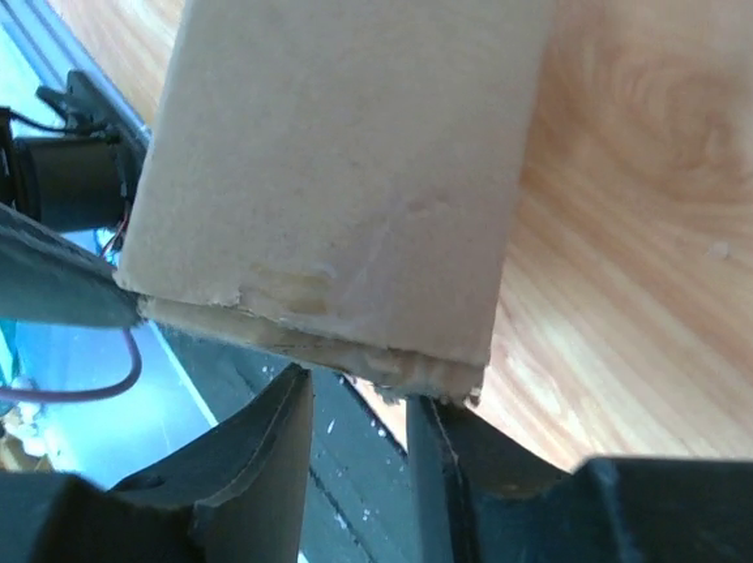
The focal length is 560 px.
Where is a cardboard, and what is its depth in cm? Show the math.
Position in the image: (326, 194)
Opposite edges: (153, 138), (515, 203)
Apparent size = √((515 - 153)² + (203 - 138)²) = 368 px
Real size ≈ 6.8 cm
Distance = focal length × real size / apparent size = 560 × 6.8 / 368 = 10.3 cm
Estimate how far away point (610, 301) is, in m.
0.17
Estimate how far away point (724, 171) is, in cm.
14.0
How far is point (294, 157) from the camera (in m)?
0.10
